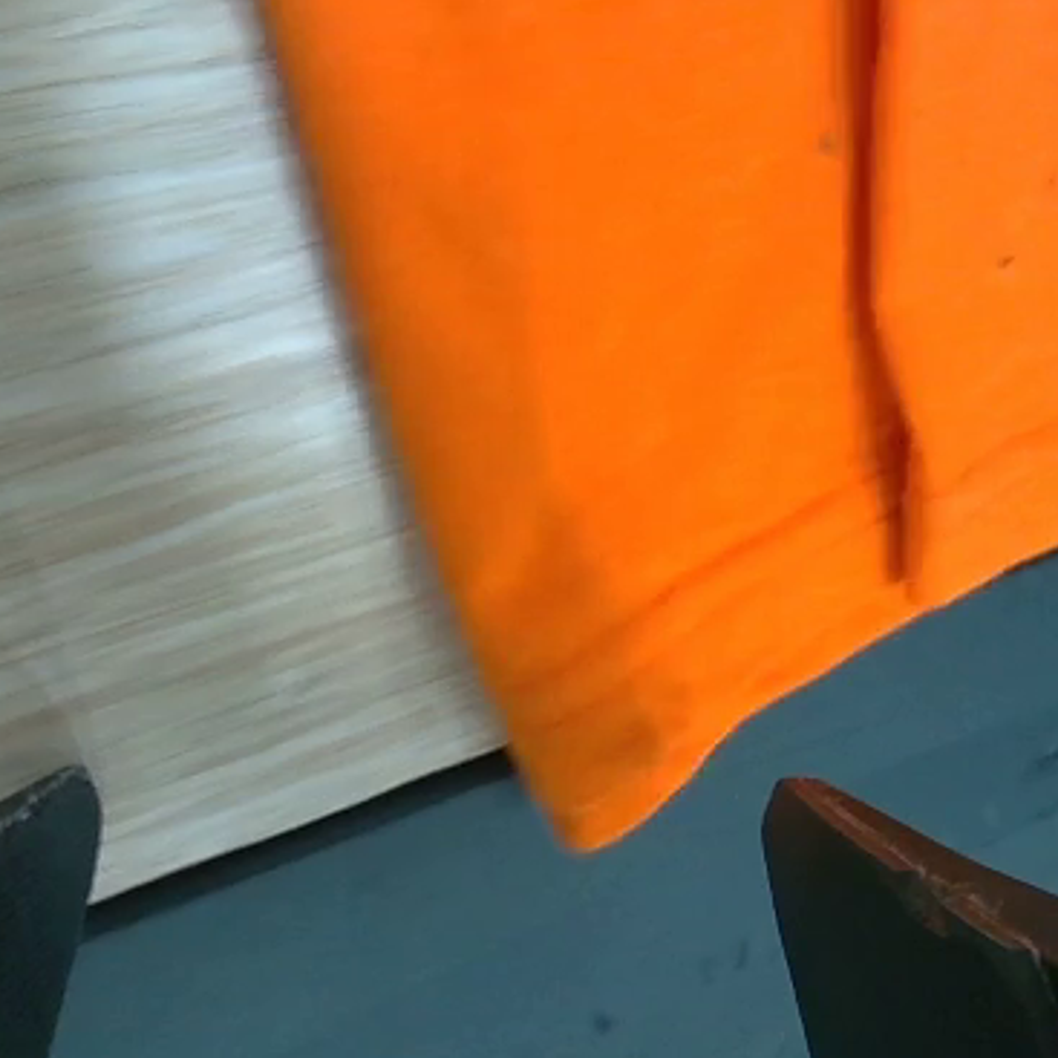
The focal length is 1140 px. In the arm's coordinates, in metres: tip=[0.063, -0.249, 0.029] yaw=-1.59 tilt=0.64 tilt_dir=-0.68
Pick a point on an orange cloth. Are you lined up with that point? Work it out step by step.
Orange cloth: at (791, 301)
Going straight down, the gripper lands at: (377, 740)
Error right in the picture ≈ 0.062 m
Error up in the picture ≈ 0.061 m
Picture right, in the arm's axes = (cos(yaw), sin(yaw)) = (cos(-1.59), sin(-1.59)) = (-0.019, -1.000)
Picture up, in the arm's axes = (-sin(yaw), cos(yaw)) = (1.000, -0.019)
Move = error right × picture right + error up × picture up = 0.062 × (-0.019, -1.000) + 0.061 × (1.000, -0.019) = (0.060, -0.063) m
Target = tip + move = (0.063, -0.249) + (0.060, -0.063) = (0.123, -0.312) m
Length of the move = √(0.060² + (-0.063)²) = 0.087 m
Lined up (within 0.02 m)? 0.087 ≥ 0.02, so no
